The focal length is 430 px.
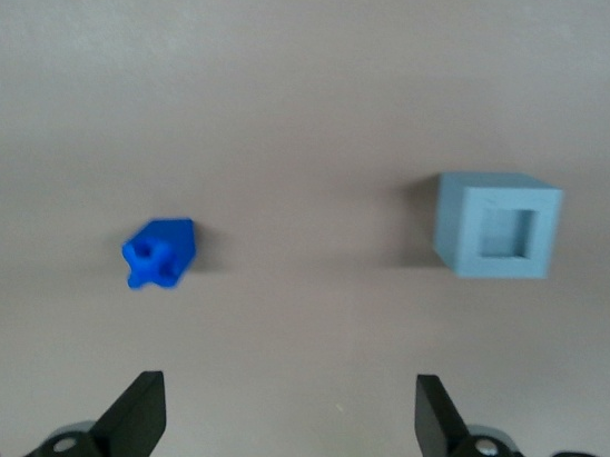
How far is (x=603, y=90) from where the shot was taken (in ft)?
1.428

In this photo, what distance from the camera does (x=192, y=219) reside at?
0.481 m

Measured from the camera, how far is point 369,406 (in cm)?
55.8

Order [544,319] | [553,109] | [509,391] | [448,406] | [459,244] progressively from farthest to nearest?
[509,391] → [544,319] → [553,109] → [459,244] → [448,406]

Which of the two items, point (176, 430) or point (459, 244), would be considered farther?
point (176, 430)

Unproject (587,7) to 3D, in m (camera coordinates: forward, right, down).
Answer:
(0.411, 0.282, -0.222)

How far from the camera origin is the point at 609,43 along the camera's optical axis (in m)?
0.421

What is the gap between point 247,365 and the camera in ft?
1.767

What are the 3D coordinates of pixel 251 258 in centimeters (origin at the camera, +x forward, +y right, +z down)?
(49.5, -6.1, 3.4)

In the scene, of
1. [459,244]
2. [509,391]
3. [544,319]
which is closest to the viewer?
[459,244]

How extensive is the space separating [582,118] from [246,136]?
361 mm

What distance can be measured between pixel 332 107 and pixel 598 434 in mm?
578

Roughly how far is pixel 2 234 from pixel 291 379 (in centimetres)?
37.2

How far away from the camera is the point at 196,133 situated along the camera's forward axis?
45.2 cm

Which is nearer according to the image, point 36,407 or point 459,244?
point 459,244

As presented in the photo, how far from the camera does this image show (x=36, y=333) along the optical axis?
1.715 ft

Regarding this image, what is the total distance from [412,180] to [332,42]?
0.166 metres

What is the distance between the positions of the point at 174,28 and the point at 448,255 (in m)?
0.356

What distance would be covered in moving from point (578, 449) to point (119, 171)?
2.307 ft

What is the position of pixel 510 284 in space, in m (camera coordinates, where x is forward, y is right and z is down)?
(0.504, 0.248, 0.067)

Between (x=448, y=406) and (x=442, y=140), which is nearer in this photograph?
(x=448, y=406)

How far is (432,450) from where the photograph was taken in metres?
0.118

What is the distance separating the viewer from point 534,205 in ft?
1.282
